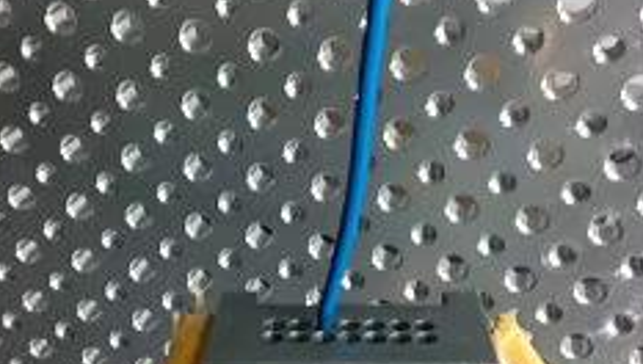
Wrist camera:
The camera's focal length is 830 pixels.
### From where this photo was taken, how far away is the spot at pixel column 600, row 321? I need it in inches. Roughly is fine.
From where the picture was taken, the spot at pixel column 600, row 321 is about 10 inches away.

### Am I right that the spot at pixel column 20, row 17 is closer to the camera than the spot at pixel column 625, row 59, or not? Return a boolean.
False

### How far off is the spot at pixel column 255, row 89 from whoever took this picture? I need it in inches. Roughly is fine.
In camera coordinates, the spot at pixel column 255, row 89 has a depth of 9 inches.

### What is the true 3D distance from the spot at pixel column 20, row 17 to the spot at pixel column 600, row 321? I need it in inches. Roughly is fine.
Measured in 3D, the distance from the spot at pixel column 20, row 17 to the spot at pixel column 600, row 321 is 8 inches.

### What is the depth value of the spot at pixel column 415, row 125? I need it in inches. Roughly is fine.
The picture puts the spot at pixel column 415, row 125 at a depth of 9 inches.

### What distance separates the spot at pixel column 636, row 208 from the camera? I need it in inches. Roughly is fine.
The spot at pixel column 636, row 208 lies at roughly 9 inches from the camera.

### What distance is there between the spot at pixel column 625, row 59 and the spot at pixel column 415, row 125? I need it in inches. Roughly is fine.
The 3D distance between the spot at pixel column 625, row 59 and the spot at pixel column 415, row 125 comes to 2 inches.

### Estimate depth: the spot at pixel column 384, row 117. I need it in inches. Roughly is fine.
The distance between the lens and the spot at pixel column 384, row 117 is 9 inches.

